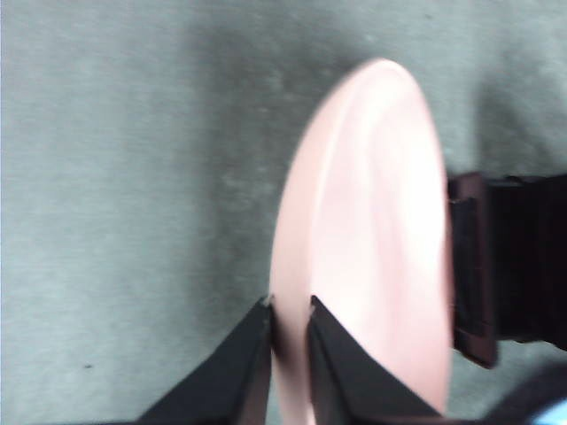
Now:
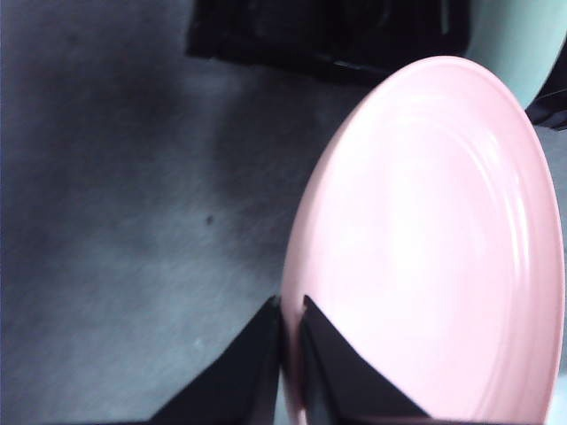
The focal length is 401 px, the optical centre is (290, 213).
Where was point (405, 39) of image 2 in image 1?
[532, 295]
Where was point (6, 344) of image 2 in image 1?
out of view
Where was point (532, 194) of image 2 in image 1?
out of view
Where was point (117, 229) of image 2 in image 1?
out of view
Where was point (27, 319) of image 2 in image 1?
out of view
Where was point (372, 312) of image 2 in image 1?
out of view
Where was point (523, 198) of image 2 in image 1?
out of view
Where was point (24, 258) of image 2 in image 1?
out of view
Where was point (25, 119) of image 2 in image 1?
out of view
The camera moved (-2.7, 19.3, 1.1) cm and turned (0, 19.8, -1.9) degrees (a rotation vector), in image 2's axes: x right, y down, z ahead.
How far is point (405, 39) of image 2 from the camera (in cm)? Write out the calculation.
Match in image 1: (532, 295)
Lens distortion: small
Corrected for the turn = (532, 295) rotated by (0, -19.8, 1.9) degrees = (368, 290)
Shift in y = 290 − 39 = 251 px
Pixels from centre = 290 − 213 = 77 px
Depth = (focal length × move down − pixels from centre × move ahead) ÷ shift = (401 × 19.3 − 77 × 1.1) ÷ 251 = (7739.3 − 84.7) ÷ 251 = 7654.6 ÷ 251 = 30.5 cm
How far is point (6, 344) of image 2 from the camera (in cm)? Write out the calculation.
Match in image 1: out of view, so can't triangulate
Depth by eye ≈ 19.9 cm
